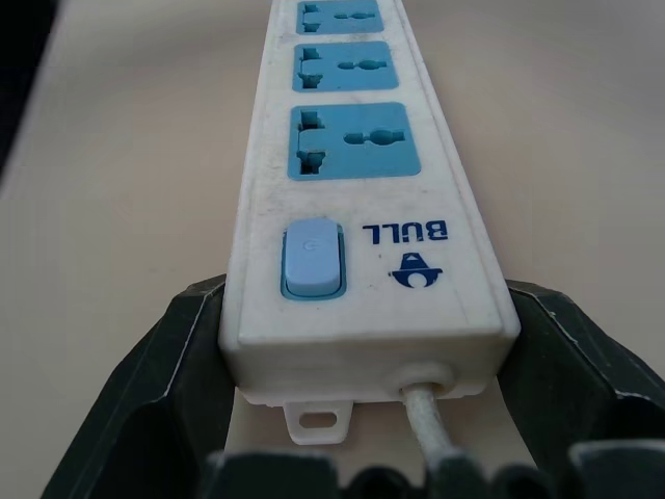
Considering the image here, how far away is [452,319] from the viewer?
2.83 inches

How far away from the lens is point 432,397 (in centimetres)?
7.9

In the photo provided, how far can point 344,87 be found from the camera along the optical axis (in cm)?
12.0

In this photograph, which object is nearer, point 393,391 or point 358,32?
point 393,391

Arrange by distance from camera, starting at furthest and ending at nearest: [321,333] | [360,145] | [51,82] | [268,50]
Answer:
[51,82], [268,50], [360,145], [321,333]

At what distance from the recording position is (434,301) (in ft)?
0.243

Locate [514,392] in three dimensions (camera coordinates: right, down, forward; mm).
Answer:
(36, 27, 77)

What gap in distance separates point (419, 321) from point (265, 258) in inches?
1.25

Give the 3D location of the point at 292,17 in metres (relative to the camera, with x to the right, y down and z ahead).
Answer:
(-0.013, -0.086, 0.150)

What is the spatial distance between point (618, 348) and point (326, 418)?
0.194ft

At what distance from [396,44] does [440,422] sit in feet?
0.386

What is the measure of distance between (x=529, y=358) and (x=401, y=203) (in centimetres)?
3.9

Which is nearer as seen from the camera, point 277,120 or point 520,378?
point 520,378

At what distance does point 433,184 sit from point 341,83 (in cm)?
4.9

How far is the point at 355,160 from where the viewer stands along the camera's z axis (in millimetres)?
99

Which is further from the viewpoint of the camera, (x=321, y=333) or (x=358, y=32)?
(x=358, y=32)

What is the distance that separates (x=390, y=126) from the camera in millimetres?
107

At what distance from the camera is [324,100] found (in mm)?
116

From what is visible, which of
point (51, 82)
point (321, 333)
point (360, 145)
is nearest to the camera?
point (321, 333)

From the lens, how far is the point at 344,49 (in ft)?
0.437

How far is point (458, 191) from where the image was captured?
9.1cm

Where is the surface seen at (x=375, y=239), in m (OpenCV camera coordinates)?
(0.010, -0.002, 0.083)
